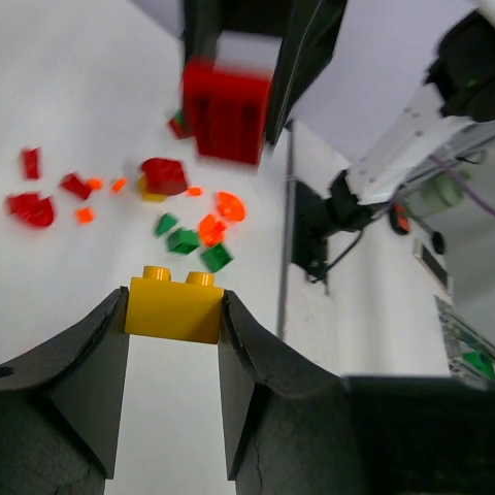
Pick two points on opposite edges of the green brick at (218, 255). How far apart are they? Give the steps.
Actual span ~ 3.6 cm
Edges: (205, 265), (226, 250)
Span in the image = sqrt((226 - 205)**2 + (265 - 250)**2) = 26 px
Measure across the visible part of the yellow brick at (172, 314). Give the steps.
Actual span ~ 1.9 cm
Edges: (170, 339), (177, 282)
Span in the image = sqrt((177 - 170)**2 + (339 - 282)**2) = 57 px
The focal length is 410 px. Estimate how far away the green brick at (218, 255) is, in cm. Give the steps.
Depth = focal length * actual span / span in the image = 410 * 3.6 / 26 = 56.8 cm
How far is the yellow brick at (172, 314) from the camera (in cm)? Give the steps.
Depth = focal length * actual span / span in the image = 410 * 1.9 / 57 = 13.7 cm
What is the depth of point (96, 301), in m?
0.435
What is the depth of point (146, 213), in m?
0.528
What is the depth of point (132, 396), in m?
0.416
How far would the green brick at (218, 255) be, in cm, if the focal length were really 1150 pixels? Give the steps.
Depth = focal length * actual span / span in the image = 1150 * 3.6 / 26 = 159.2 cm
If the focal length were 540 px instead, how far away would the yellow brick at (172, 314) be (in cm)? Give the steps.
Depth = focal length * actual span / span in the image = 540 * 1.9 / 57 = 18.0 cm
